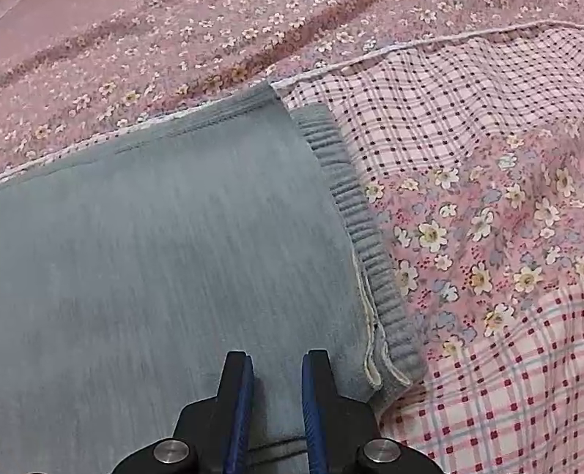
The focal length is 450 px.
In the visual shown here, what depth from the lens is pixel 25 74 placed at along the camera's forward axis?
35.4 cm

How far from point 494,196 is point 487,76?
8.1 cm

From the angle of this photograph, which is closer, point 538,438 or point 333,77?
point 538,438

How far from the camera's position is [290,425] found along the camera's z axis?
0.110 meters

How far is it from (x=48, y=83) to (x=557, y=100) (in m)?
0.363

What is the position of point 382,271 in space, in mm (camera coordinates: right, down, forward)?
(27, 10, 134)

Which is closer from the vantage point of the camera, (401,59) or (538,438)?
(538,438)

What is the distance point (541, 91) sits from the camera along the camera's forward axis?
189 millimetres

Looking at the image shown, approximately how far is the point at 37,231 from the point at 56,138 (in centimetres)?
10.3

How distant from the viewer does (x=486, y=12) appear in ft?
0.810

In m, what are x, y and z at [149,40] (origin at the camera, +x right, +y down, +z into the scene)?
(-0.111, -0.155, 0.318)

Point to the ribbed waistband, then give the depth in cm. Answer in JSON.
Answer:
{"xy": [368, 234], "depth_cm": 14.1}

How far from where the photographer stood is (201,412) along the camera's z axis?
91 millimetres

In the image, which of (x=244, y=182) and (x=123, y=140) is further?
(x=123, y=140)

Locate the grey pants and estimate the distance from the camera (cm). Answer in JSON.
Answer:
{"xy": [75, 285], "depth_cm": 15.3}

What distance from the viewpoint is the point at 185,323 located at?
0.134 metres

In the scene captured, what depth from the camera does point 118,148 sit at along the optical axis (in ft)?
0.642

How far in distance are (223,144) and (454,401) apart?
0.127 meters

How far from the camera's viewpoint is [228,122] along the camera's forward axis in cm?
18.6
